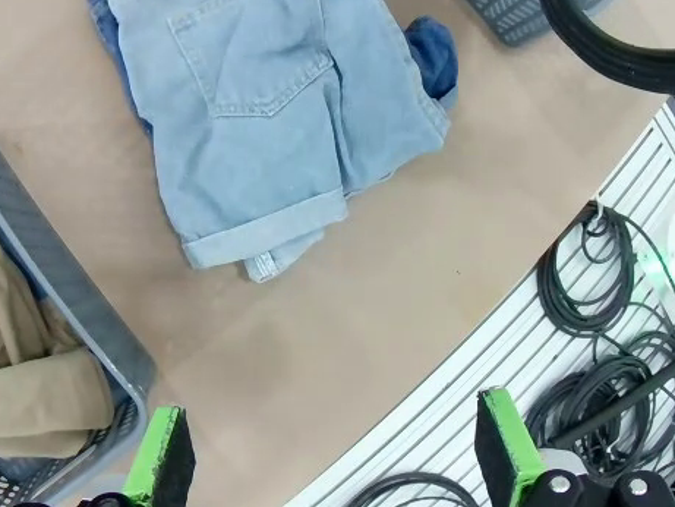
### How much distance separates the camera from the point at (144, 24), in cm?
38.0 centimetres

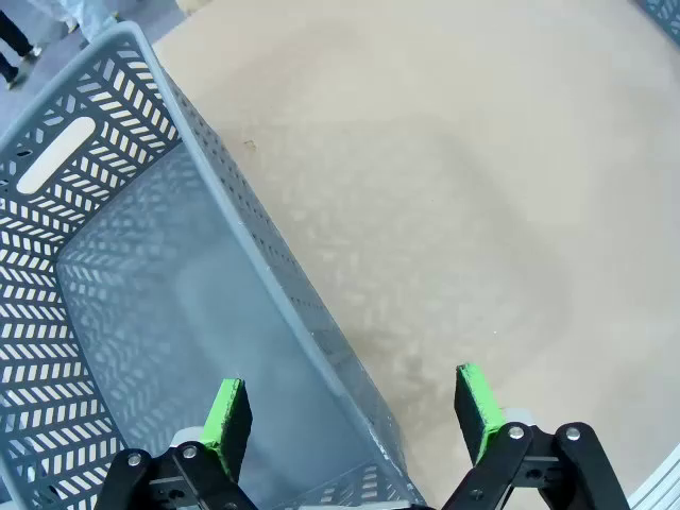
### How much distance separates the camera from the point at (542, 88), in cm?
25.5 centimetres

